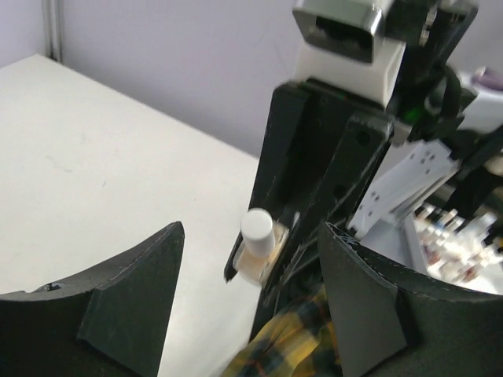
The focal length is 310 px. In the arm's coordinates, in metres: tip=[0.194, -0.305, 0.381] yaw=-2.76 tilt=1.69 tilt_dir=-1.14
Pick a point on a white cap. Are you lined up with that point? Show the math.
White cap: at (256, 227)
Spot straight below the gripper: (249, 228)
Gap right in the picture ≈ 0.003 m
Gap up in the picture ≈ -0.001 m
Picture right, in the arm's axes = (cos(yaw), sin(yaw)) = (cos(-2.76), sin(-2.76)) = (-0.928, -0.372)
Picture up, in the arm's axes = (-sin(yaw), cos(yaw)) = (0.372, -0.928)
Move = gap right × picture right + gap up × picture up = 0.003 × (-0.928, -0.372) + (-0.001) × (0.372, -0.928) = (-0.003, 0.000) m
New position = tip + move = (0.194, -0.305) + (-0.003, 0.000) = (0.191, -0.305) m
Length of the move = √((-0.003)² + 0.000²) = 0.003 m
Lined up (within 0.02 m)? 0.003 < 0.02, so yes
